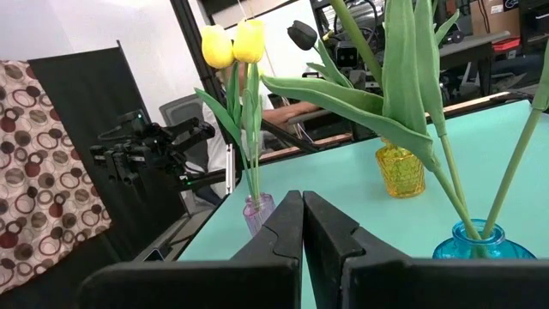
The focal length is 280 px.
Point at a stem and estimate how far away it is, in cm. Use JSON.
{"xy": [534, 116], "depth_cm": 15.8}
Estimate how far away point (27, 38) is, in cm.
203.2
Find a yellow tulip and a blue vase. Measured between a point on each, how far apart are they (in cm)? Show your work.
Yellow tulip: pixel (249, 48), depth ≈ 33.8 cm
Blue vase: pixel (460, 247), depth ≈ 19.6 cm
Difference in the image plane ≈ 25.5 cm
Depth difference = 33.8 - 19.6 = 14.2 cm
Distance = √(difference in the image plane² + depth difference²) = √(25.5² + 14.2²) = 29.2 cm
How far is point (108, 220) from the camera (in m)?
2.282
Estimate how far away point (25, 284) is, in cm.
176.6
